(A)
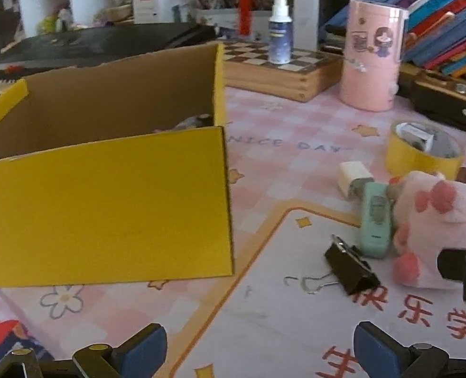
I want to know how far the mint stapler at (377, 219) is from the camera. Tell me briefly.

268 mm from the camera.

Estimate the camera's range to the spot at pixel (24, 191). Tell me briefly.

Looks like 197 mm.

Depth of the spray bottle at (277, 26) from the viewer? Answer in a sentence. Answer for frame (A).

That's 493 mm.

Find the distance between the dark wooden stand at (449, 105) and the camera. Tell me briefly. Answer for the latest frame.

Depth: 451 mm.

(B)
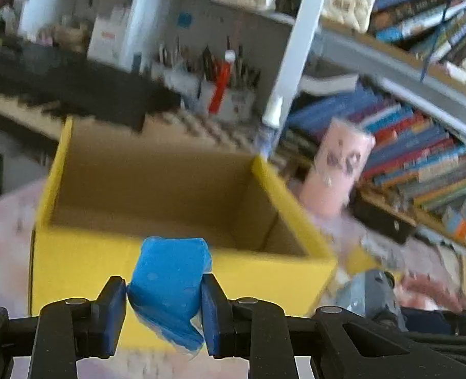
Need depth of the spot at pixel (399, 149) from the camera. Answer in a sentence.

I'd estimate 802 mm.

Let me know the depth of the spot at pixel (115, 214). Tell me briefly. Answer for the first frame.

About 214 mm from the camera.

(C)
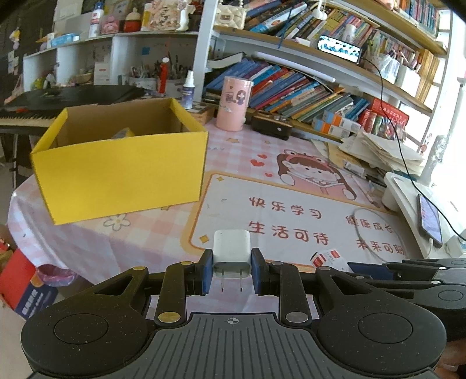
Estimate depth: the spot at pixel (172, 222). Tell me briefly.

Roughly 302 mm.

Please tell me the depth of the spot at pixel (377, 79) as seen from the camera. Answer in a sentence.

It's roughly 561 mm from the lens.

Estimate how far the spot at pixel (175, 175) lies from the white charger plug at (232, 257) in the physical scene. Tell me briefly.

Roughly 198 mm in a straight line.

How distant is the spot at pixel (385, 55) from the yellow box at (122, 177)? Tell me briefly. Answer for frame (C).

Looks like 854 mm.

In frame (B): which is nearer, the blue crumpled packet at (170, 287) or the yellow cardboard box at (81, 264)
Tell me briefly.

The blue crumpled packet.

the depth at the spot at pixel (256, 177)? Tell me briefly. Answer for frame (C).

Roughly 449 mm from the viewpoint.

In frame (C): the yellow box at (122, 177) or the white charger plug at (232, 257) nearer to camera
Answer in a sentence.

The white charger plug is closest.

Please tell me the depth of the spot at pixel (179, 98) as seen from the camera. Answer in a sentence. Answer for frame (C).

I'd estimate 848 mm.

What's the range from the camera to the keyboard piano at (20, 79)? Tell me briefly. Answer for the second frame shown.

Approximately 733 mm.

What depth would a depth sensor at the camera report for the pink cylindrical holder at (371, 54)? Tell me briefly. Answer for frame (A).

446 mm or so.

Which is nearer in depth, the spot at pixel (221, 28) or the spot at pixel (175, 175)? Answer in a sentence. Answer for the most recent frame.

The spot at pixel (175, 175) is nearer.

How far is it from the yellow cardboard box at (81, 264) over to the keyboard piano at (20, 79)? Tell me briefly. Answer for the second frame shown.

Best guess: 681 mm.

